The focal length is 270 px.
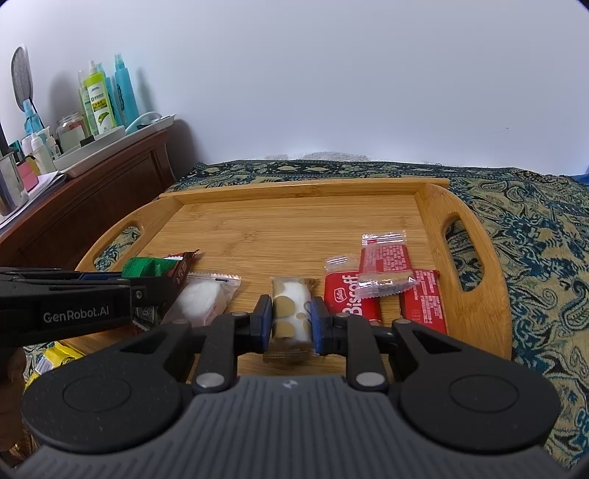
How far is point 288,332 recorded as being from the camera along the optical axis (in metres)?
0.12

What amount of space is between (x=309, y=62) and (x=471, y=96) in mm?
300

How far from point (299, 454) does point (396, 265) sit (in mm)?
155

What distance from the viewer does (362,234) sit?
24.1 cm

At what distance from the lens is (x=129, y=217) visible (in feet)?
0.97

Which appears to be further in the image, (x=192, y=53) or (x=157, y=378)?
(x=192, y=53)

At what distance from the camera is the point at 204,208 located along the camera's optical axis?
0.34 metres

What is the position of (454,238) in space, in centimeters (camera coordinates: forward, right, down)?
(22.6, 15.3, 0.3)

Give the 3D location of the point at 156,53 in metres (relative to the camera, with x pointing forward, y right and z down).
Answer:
(0.478, -0.316, -0.425)

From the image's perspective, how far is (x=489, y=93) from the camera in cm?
34.4

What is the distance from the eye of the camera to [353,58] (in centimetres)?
39.9

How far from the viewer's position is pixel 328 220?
0.884ft

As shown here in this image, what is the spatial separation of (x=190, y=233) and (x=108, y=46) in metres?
0.66

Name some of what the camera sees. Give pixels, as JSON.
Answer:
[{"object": "paisley blue-and-tan cloth", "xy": [534, 236]}, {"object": "yellow packet", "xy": [55, 356]}]

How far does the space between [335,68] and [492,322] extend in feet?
1.51

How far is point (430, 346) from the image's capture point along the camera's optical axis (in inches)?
2.93

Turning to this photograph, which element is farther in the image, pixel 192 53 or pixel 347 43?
pixel 192 53
